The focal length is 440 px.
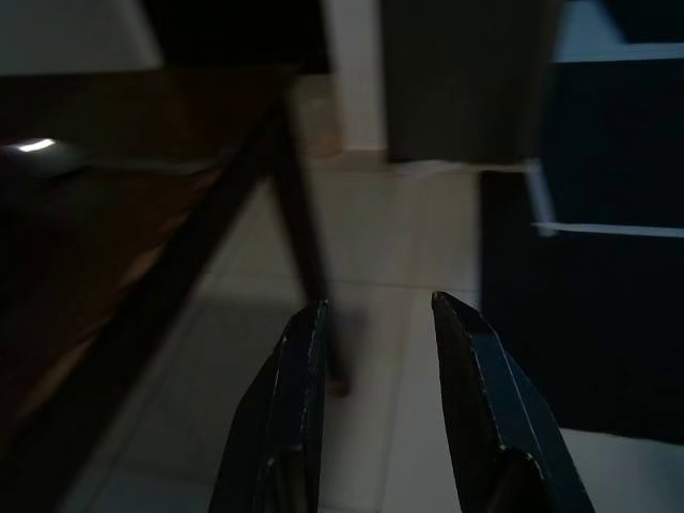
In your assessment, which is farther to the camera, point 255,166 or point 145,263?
point 255,166

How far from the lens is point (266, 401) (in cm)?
7.3

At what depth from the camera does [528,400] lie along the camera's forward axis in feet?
0.238

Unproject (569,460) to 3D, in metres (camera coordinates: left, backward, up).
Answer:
(-0.033, -0.064, -0.029)

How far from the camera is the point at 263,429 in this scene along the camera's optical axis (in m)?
0.069

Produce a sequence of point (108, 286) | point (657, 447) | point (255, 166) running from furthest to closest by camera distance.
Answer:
1. point (657, 447)
2. point (255, 166)
3. point (108, 286)

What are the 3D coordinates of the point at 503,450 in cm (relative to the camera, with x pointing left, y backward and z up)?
(-2.3, -6.6, -2.9)

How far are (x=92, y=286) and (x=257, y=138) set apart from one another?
212mm

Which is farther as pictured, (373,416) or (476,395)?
(373,416)

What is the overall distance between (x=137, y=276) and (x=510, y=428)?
0.821 ft

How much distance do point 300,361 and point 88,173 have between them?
35.4 centimetres

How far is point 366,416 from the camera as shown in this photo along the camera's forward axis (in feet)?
2.974

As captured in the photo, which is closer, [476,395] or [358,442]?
[476,395]

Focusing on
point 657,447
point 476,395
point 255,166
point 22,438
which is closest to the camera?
point 476,395

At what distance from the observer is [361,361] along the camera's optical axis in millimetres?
1002

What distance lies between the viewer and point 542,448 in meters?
0.065

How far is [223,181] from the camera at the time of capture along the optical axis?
0.356m

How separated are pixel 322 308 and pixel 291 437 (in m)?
0.039

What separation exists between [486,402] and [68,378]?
0.736 feet

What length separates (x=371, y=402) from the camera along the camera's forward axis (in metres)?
0.927

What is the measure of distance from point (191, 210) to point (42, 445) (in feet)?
0.538

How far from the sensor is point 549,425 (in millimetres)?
69

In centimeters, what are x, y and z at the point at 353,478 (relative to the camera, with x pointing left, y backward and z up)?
(-1.3, -82.6, -41.3)
